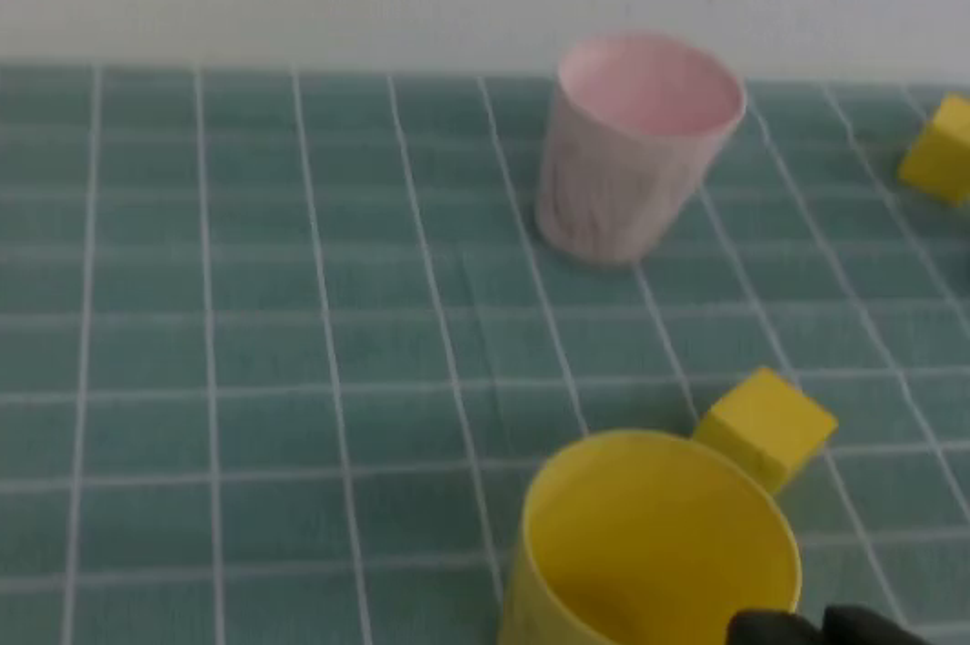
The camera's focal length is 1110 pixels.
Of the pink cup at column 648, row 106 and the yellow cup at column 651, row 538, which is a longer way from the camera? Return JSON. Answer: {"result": "pink cup"}
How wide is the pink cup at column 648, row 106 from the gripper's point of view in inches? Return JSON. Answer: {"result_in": 2.8}
